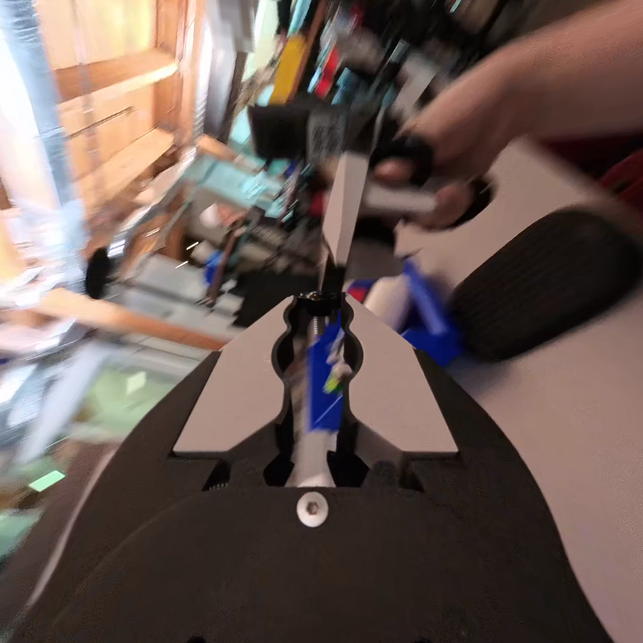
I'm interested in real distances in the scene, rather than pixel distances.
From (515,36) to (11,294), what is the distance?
4.124 metres

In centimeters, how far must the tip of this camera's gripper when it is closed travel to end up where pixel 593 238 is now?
26.9

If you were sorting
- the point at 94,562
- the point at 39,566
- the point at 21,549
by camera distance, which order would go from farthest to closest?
the point at 21,549 → the point at 39,566 → the point at 94,562

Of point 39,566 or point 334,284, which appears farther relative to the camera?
point 39,566

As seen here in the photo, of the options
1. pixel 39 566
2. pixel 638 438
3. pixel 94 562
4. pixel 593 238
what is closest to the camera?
pixel 94 562

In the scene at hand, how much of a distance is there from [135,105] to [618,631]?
255.41 inches

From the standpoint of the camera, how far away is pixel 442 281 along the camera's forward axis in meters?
0.438

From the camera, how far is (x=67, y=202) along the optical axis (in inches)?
93.98

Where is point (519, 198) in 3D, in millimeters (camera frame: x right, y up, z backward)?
(260, 162, -355)

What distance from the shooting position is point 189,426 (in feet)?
0.228

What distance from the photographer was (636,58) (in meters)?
0.163

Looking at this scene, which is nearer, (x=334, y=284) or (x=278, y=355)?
(x=278, y=355)

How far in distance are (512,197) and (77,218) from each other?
352.6 centimetres

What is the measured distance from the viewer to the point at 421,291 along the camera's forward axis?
39.3 centimetres

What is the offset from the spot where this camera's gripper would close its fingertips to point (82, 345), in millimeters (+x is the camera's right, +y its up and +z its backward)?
(-3282, -339, -3558)

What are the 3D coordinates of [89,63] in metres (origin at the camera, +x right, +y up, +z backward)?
(-2.809, 3.130, -3.272)

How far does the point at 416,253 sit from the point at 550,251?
10.84 inches

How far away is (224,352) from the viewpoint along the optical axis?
0.310ft

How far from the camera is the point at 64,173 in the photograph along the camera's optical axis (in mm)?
2244

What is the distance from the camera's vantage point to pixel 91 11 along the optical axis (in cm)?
305.2

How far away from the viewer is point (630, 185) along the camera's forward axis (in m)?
0.579

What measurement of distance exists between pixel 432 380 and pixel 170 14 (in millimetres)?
6775

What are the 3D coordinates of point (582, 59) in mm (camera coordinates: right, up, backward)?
(167, 167, -173)

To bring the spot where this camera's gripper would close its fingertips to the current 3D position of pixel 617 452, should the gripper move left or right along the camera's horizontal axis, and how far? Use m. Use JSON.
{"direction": "right", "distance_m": 0.221}

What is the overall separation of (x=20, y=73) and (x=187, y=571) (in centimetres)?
286.6

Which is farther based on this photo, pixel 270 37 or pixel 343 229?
pixel 270 37

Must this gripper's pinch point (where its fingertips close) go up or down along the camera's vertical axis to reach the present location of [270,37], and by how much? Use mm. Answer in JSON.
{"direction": "up", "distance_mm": 4963}
